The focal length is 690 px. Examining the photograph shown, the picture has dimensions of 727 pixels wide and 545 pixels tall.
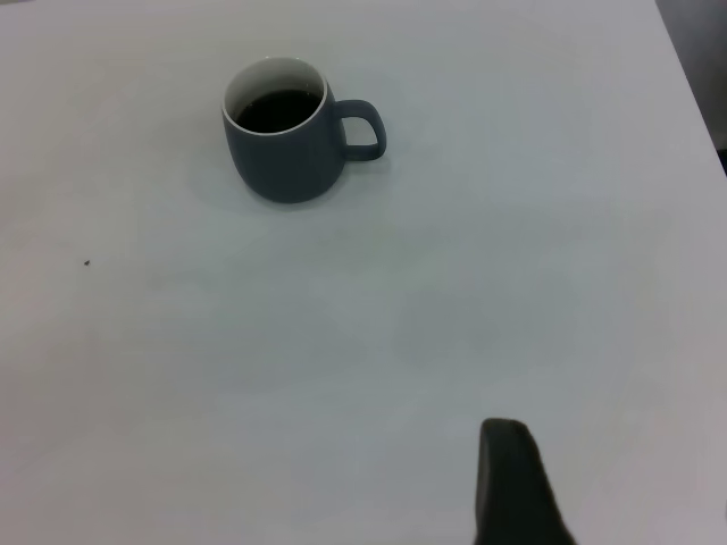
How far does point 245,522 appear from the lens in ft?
1.50

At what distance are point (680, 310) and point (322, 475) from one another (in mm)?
289

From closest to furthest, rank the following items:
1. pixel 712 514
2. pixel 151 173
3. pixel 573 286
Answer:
pixel 712 514 → pixel 573 286 → pixel 151 173

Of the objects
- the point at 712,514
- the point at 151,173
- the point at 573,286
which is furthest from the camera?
the point at 151,173

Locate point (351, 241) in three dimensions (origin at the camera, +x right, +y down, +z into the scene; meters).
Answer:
(-0.005, -0.030, 0.561)

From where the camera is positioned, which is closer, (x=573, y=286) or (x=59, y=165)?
(x=573, y=286)

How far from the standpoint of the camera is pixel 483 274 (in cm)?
54.0

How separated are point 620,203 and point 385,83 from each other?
23.7 centimetres

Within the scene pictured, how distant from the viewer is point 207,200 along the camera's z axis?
588 millimetres

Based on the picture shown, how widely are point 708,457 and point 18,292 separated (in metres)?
0.52

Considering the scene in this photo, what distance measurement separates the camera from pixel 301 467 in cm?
47.3

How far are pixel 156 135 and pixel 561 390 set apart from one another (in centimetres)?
41.0

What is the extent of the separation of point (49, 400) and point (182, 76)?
12.84 inches

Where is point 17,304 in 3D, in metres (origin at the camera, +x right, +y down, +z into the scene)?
(-0.267, 0.021, 0.548)

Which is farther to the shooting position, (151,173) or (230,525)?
(151,173)

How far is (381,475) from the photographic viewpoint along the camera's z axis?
1.533 ft

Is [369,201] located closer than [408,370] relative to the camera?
No

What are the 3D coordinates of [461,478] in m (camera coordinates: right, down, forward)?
(0.070, 0.134, 0.463)

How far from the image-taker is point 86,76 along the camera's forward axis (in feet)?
2.19

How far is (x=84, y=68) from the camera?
26.53 inches

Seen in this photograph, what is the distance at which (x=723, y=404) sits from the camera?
0.48 meters

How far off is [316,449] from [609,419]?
202 millimetres

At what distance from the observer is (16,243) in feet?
1.89
